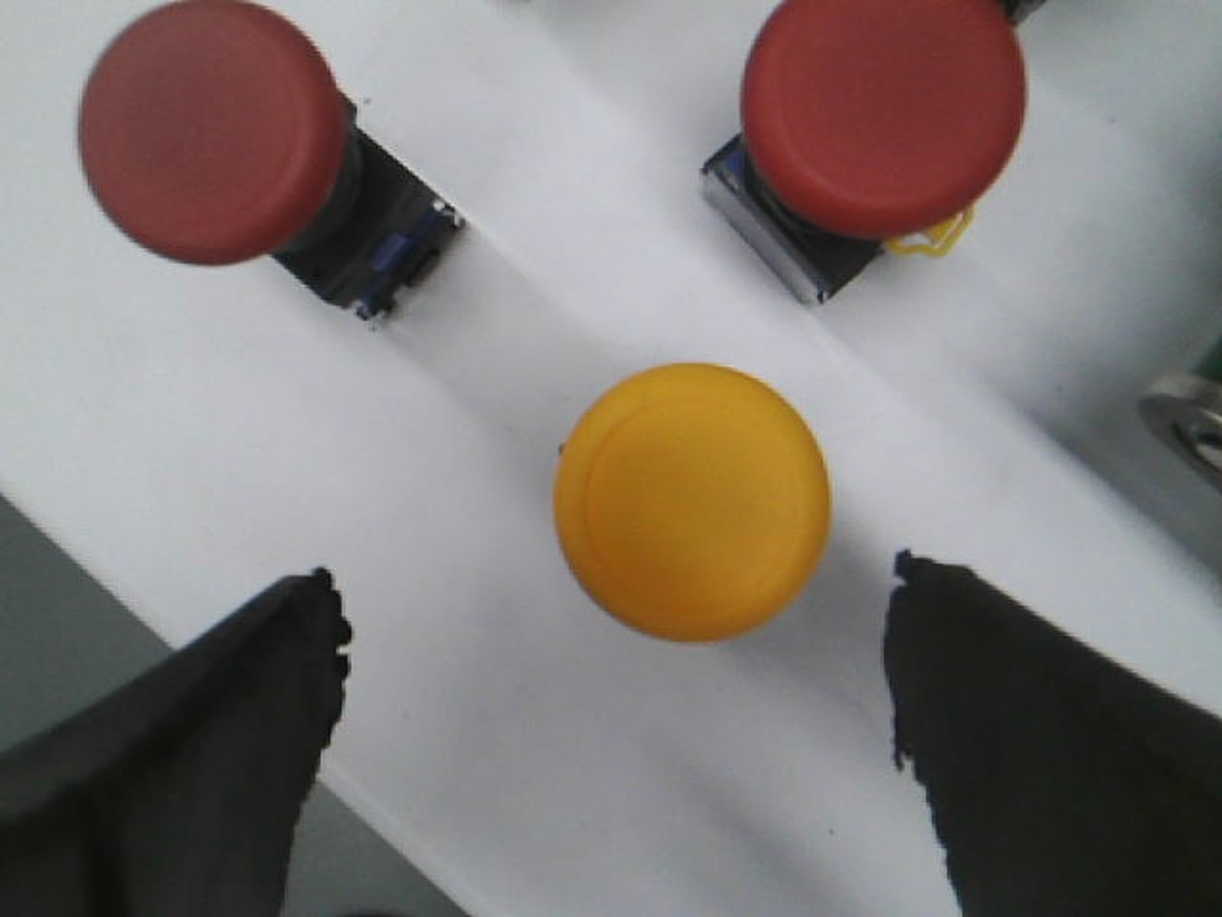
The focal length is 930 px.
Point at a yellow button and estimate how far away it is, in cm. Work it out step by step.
Location: (692, 499)
Edge pixels: (554, 502), (831, 502)
Span in the image = 831 − 554 = 277 px
True span ≈ 3.8 cm
Distance from the camera = focal length × true span / span in the image = 930 × 3.8 / 277 = 12.8 cm
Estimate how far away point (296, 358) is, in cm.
20.5
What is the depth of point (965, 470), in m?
0.20
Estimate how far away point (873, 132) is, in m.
0.13
